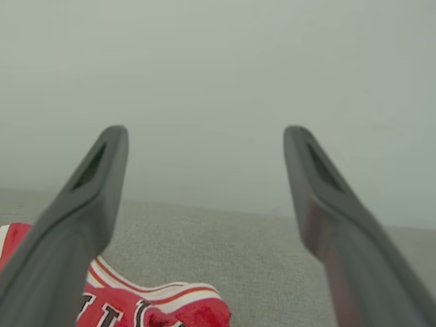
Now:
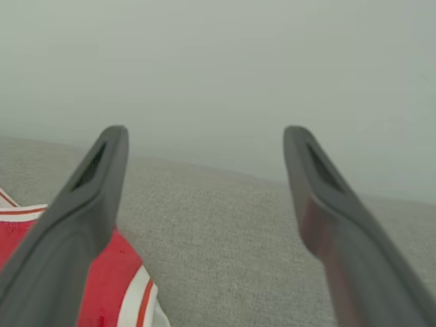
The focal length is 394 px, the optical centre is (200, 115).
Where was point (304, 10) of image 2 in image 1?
[241, 55]
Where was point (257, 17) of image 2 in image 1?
[200, 62]
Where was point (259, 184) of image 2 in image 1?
[206, 216]
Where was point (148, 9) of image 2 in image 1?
[100, 58]
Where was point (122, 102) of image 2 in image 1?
[79, 145]
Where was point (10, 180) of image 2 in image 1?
out of view
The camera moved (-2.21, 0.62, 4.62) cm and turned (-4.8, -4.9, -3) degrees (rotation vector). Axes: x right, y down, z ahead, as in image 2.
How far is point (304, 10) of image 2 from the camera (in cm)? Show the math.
Match in image 1: (241, 55)
Lens distortion: small
Without the rotation = (241, 55) rotated by (4.8, 4.9, 3) degrees = (280, 23)
Disparity in x = 280 - 304 = -24 px
Pixels from centre = 280 - 200 = 80 px
Depth = (focal length * move right - pixels from centre * move ahead) / disparity = (394 * (-2.21) - 80 * 4.62) / (-24) = (-870.74 - 369.6) / (-24) = -1240.34 / (-24) = 51.7 cm
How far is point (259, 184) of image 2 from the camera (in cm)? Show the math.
Match in image 1: (206, 216)
Lens distortion: small
Without the rotation = (206, 216) rotated by (4.8, 4.9, 3) degrees = (235, 183)
Disparity in x = 235 - 259 = -24 px
Pixels from centre = 235 - 200 = 35 px
Depth = (focal length * move right - pixels from centre * move ahead) / disparity = (394 * (-2.21) - 35 * 4.62) / (-24) = (-870.74 - 161.7) / (-24) = -1032.44 / (-24) = 43.0 cm
